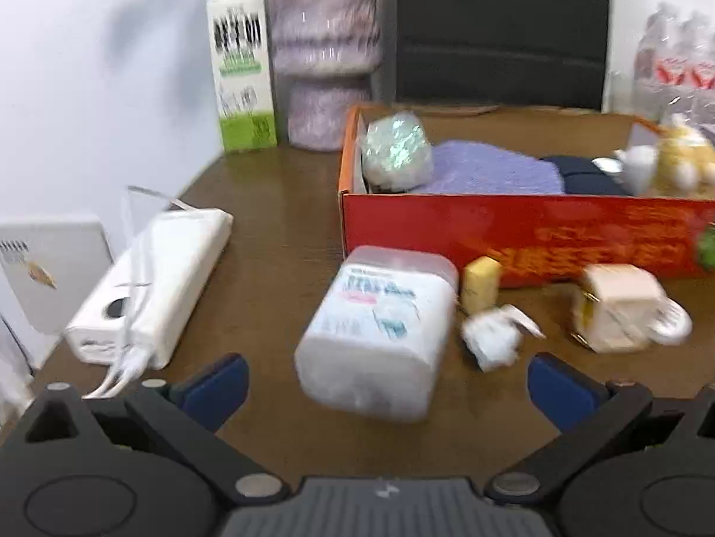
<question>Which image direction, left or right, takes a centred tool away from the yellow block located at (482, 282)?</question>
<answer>Left.</answer>
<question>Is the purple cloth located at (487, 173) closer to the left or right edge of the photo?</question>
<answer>Right.</answer>
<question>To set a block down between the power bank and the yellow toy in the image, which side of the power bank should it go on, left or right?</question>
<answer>Right.</answer>
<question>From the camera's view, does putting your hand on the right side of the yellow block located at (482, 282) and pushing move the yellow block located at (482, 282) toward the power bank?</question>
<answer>Yes.</answer>
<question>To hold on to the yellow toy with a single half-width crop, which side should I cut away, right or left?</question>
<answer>Left.</answer>
